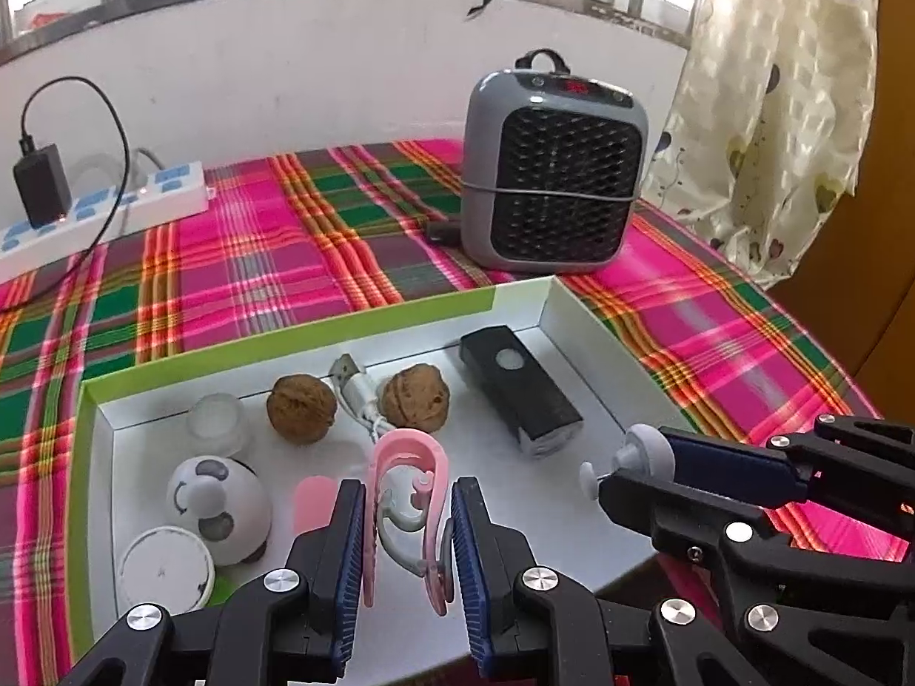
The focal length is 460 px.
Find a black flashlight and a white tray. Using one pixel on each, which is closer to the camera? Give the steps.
Black flashlight: pixel (520, 402), depth ≈ 18.7 cm
White tray: pixel (564, 310), depth ≈ 22.7 cm
Depths: 18.7 < 22.7
Answer: black flashlight
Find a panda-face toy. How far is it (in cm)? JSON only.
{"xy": [217, 508], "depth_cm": 14.6}
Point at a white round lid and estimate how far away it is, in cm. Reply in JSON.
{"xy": [165, 569], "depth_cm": 11.6}
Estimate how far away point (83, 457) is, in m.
0.15
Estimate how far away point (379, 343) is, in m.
0.21
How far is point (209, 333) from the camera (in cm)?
23.5
